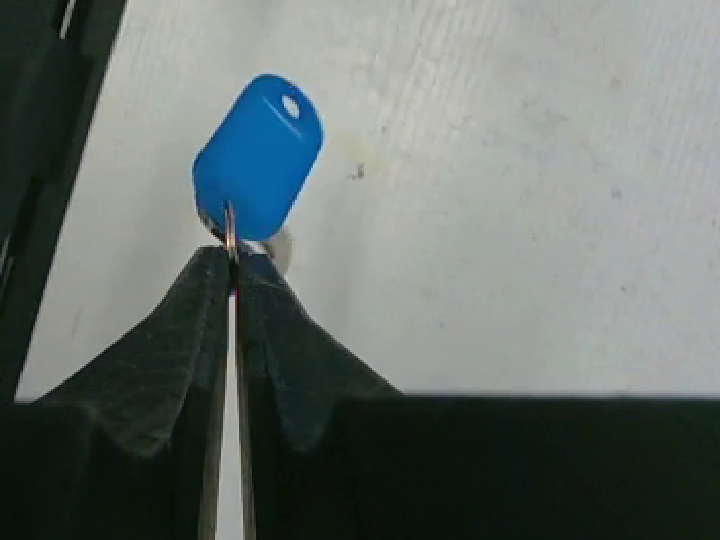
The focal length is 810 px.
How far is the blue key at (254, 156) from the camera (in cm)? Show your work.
Actual size ≈ 2.1 cm
Endpoints: (214, 137), (304, 181)
Apparent size = sqrt((304 - 214)^2 + (181 - 137)^2) = 100 px
Depth = focal length * actual size / apparent size = 810 * 2.1 / 100 = 17.0 cm
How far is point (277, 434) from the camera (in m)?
0.073
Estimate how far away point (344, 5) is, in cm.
31.5
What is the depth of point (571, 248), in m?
0.317
